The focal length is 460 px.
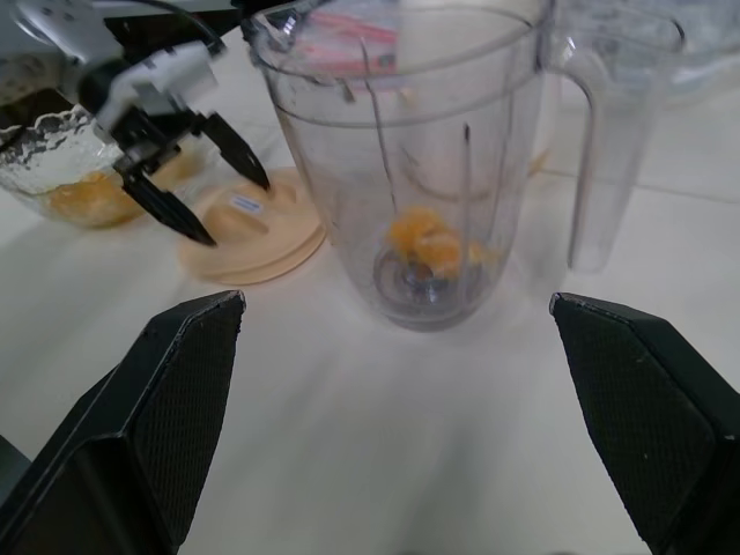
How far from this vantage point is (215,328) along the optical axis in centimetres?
8.4

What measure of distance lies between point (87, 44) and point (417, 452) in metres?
0.320

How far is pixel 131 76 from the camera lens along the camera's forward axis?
287mm

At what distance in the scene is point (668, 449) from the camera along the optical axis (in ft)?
0.211

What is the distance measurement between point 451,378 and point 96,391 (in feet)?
0.749

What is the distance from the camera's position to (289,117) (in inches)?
7.45

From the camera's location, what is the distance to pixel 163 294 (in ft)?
1.201

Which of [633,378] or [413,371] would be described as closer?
[633,378]

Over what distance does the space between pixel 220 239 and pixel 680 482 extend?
0.354m

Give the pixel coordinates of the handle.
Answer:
(590, 161)

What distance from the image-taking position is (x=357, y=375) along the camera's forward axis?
0.925 ft

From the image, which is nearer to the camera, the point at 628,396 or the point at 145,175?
the point at 628,396

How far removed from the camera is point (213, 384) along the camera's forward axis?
8.1 cm

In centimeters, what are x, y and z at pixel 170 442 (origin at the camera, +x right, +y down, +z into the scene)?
(-2.8, 2.4, 6.5)

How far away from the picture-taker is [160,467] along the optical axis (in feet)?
0.203

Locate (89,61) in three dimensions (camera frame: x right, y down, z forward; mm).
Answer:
(-175, -135, 287)

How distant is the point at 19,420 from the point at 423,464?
0.275 m

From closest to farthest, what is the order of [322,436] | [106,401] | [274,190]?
[106,401] → [322,436] → [274,190]
